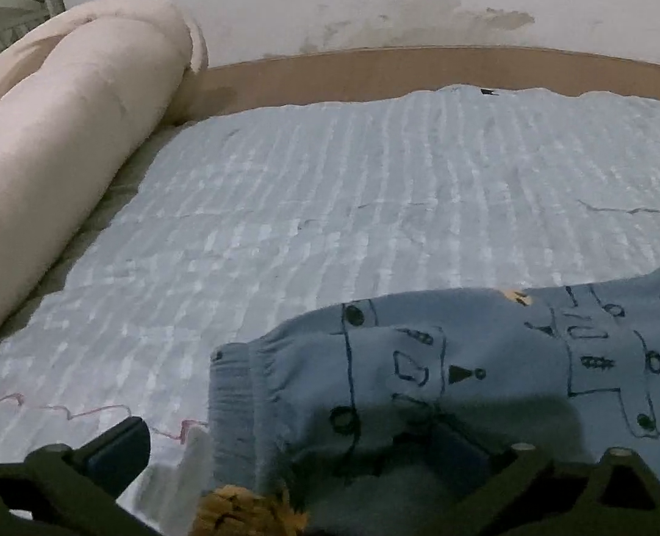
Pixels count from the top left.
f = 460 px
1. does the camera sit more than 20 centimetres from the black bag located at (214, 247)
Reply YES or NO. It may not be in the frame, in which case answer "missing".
missing
2. How far is the pants located at (499, 379) from me, looking through this camera? Tell me briefly. It may not be in the frame, in which case answer "missing".
The camera is 14.2 centimetres from the pants located at (499, 379).
3. Point to the quilted bedsheet. It may not be in the frame, in which case answer "missing".
(347, 196)
